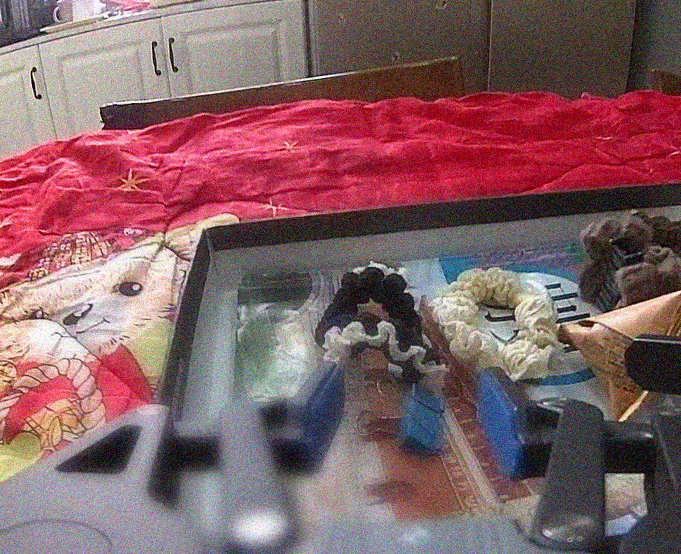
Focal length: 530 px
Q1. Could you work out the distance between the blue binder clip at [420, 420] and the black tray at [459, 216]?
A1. About 125 mm

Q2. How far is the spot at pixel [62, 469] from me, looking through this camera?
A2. About 78 mm

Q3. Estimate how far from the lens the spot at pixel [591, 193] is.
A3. About 271 mm

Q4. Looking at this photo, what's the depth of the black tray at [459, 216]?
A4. About 272 mm

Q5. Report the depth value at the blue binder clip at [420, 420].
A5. About 186 mm

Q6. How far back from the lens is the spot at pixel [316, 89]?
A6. About 635 mm

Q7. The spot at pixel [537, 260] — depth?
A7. About 271 mm

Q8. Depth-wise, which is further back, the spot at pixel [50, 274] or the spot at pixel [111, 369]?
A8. The spot at pixel [50, 274]

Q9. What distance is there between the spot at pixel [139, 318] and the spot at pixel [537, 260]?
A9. About 216 mm

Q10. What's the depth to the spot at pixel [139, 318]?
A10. About 268 mm

